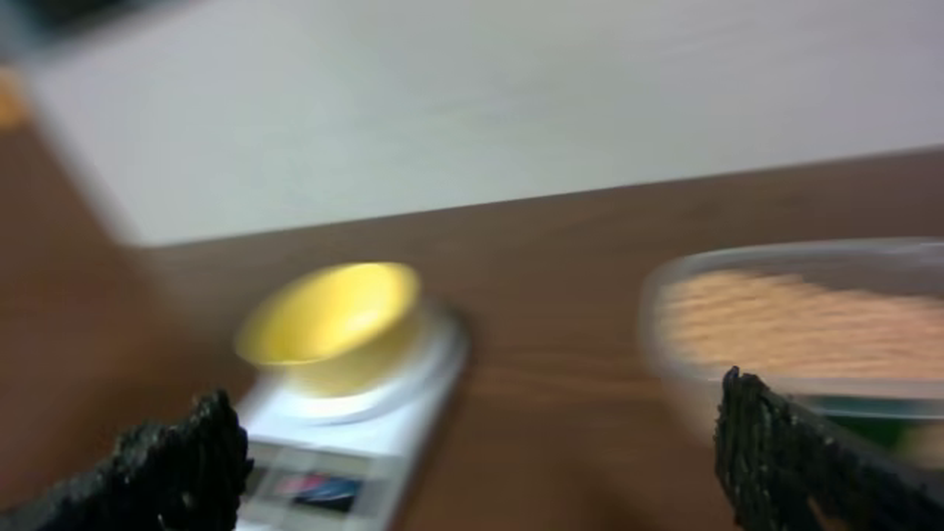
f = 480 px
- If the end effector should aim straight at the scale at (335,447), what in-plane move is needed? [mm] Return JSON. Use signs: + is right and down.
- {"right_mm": -90, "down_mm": 175}
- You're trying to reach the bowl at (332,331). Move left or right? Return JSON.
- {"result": "left"}
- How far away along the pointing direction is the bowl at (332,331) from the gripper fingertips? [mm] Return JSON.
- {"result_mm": 270}
